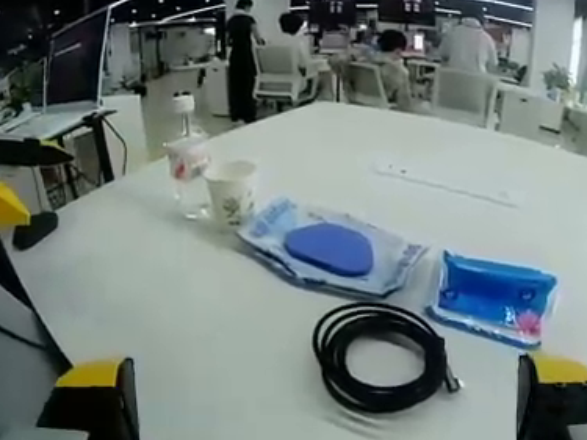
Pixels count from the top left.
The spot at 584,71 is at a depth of 3.236 m.
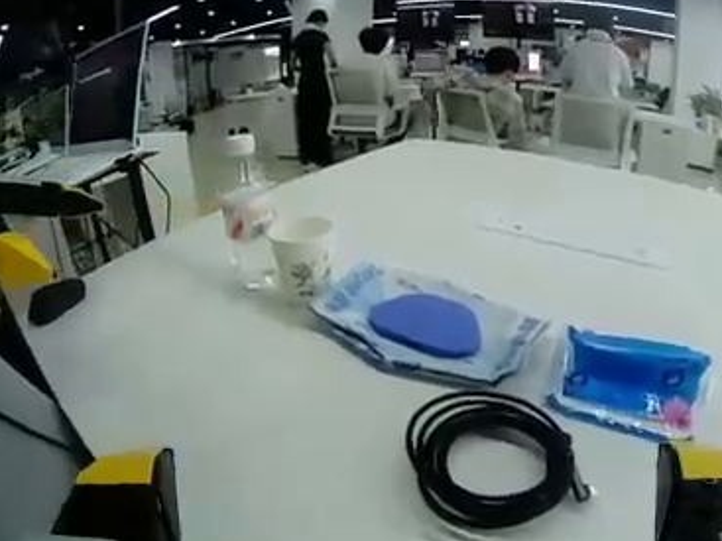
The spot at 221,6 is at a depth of 5.319 m.
